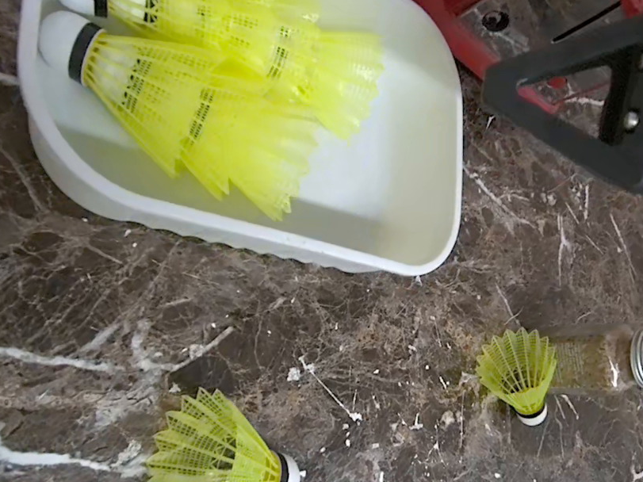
Depth reading at the shuttlecock located at column 518, row 358, in inches?
17.5 inches
Do you know how wide the shuttlecock located at column 518, row 358 is, in inches?
2.4 inches
